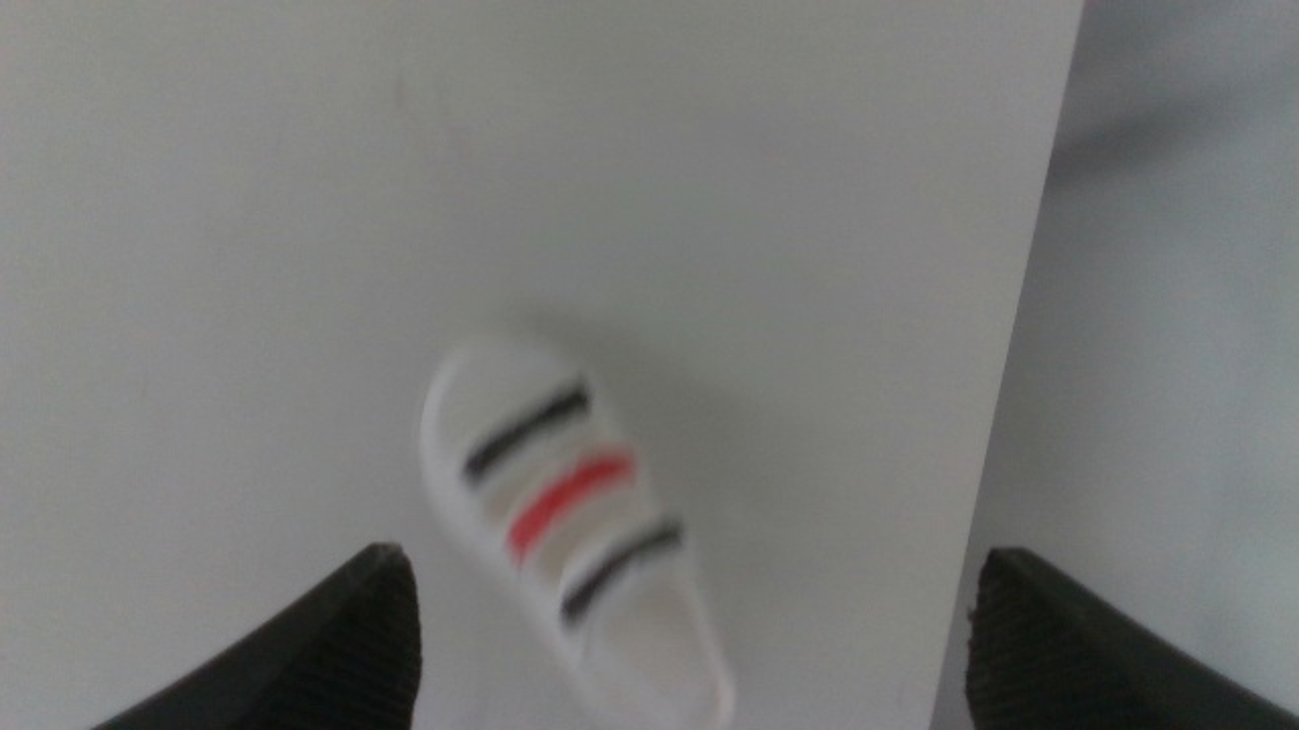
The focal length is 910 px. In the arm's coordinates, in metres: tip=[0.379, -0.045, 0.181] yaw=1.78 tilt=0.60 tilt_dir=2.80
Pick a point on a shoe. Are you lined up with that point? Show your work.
Shoe: at (569, 522)
Where the gripper would land if it went straight down: (506, 560)
Error right in the image ≈ 0.014 m
Error up in the image ≈ 0.009 m
Image right, in the arm's axes = (cos(yaw), sin(yaw)) = (cos(1.78), sin(1.78)) = (-0.208, 0.978)
Image up, in the arm's axes = (-sin(yaw), cos(yaw)) = (-0.978, -0.208)
Move = error right · image right + error up · image up = 0.014 · (-0.208, 0.978) + 0.009 · (-0.978, -0.208) = (-0.012, 0.012) m
Goal = tip + move = (0.379, -0.045) + (-0.012, 0.012) = (0.367, -0.033) m
Length of the move = √((-0.012)² + 0.012²) = 0.017 m
Lined up (within 0.02 m)? 0.017 < 0.02, so yes
